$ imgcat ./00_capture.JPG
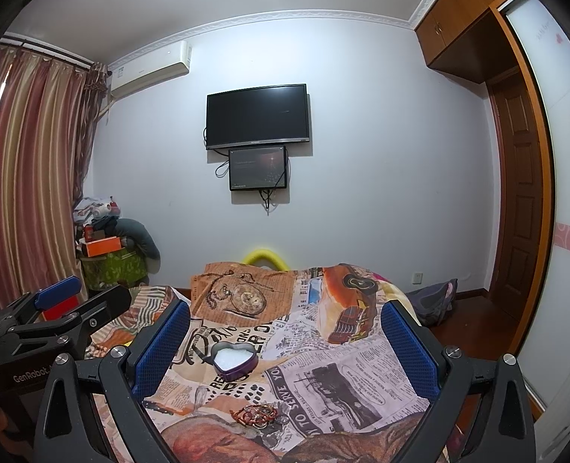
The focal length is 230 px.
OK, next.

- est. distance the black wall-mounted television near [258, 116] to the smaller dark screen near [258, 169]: 1.3 feet
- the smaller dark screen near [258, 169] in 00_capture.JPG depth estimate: 4.9 feet
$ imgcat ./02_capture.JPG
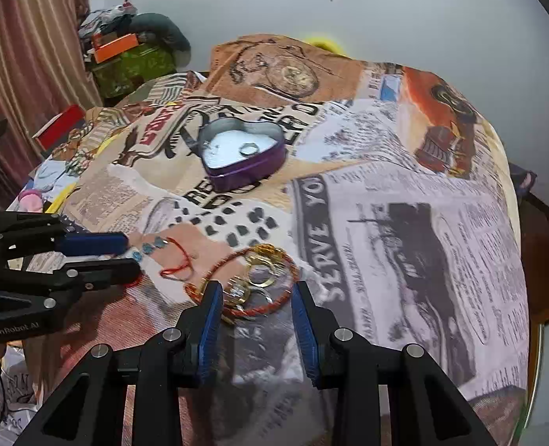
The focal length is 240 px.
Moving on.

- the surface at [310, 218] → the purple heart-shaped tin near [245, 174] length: 0.3 feet
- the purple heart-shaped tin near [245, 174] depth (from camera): 0.8 feet
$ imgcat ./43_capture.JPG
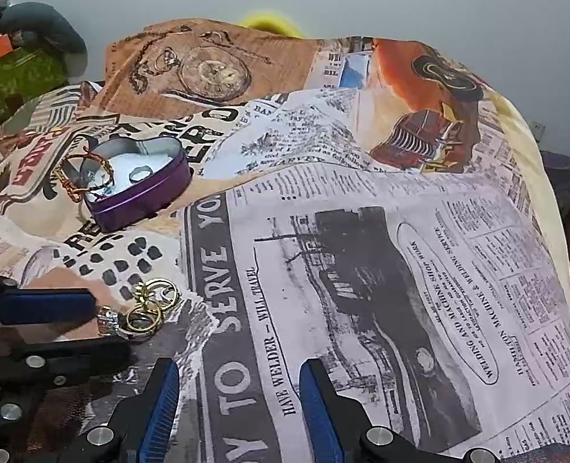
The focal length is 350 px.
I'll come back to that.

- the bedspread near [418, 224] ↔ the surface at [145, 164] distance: 0.8 feet
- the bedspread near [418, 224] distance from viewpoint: 0.8 feet
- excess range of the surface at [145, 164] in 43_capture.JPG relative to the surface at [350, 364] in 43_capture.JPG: 0.5 feet
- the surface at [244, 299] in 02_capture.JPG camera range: 0.5 feet
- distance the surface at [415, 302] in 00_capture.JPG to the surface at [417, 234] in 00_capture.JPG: 1.7 feet
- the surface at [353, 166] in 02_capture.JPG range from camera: 0.8 feet
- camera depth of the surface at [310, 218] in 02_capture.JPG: 0.6 feet
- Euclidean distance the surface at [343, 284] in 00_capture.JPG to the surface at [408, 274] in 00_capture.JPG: 3.5 feet
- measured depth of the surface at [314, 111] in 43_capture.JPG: 1.3 feet
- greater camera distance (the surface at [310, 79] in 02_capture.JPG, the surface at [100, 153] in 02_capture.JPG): the surface at [310, 79] in 02_capture.JPG
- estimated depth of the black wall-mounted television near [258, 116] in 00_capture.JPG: 4.7 feet
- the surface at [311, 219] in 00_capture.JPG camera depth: 5.3 feet
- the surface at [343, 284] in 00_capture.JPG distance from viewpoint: 2.8 feet
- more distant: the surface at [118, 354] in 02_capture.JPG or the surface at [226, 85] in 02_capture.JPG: the surface at [226, 85] in 02_capture.JPG
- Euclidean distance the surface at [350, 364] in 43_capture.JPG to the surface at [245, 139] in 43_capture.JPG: 0.9 feet
